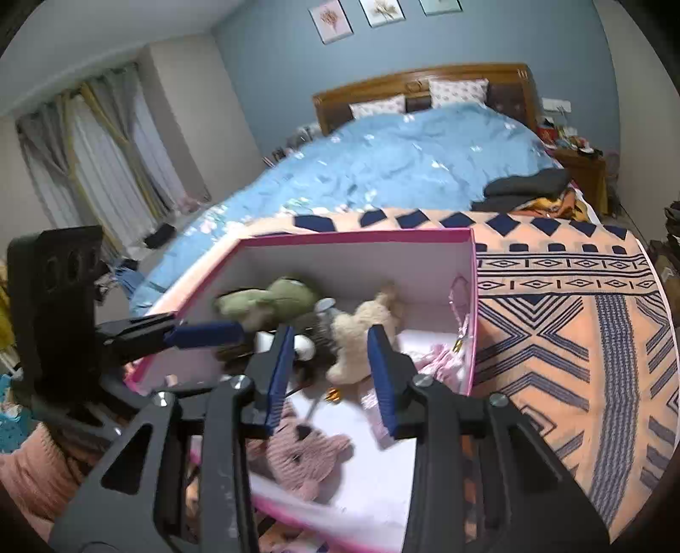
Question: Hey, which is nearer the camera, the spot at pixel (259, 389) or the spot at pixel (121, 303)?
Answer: spot at pixel (259, 389)

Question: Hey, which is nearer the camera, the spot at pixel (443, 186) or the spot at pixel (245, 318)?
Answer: spot at pixel (245, 318)

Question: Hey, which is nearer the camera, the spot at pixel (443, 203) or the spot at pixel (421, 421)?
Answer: spot at pixel (421, 421)

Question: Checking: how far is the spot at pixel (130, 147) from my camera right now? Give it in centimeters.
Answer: 171.1

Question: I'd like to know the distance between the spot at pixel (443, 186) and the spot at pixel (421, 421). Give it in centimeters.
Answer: 79.6

